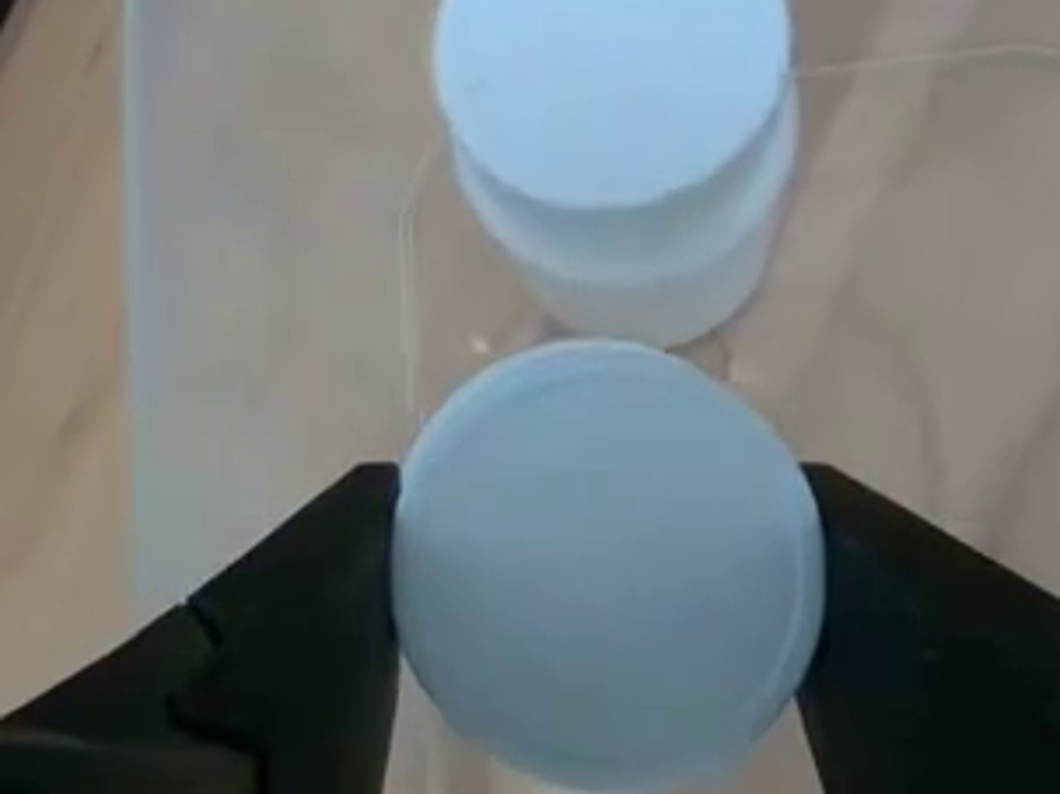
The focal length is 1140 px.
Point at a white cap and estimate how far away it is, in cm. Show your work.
Location: (606, 522)
Opposite edges: (606, 341), (606, 788)
Size in pixels = 788 - 341 = 447 px
Physical size: about 4.0 cm
Distance = focal length * physical size / size in pixels = 1140 * 4.0 / 447 = 10.2 cm
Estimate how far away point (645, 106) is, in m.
0.117
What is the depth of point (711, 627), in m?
0.098
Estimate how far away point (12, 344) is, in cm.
20.2
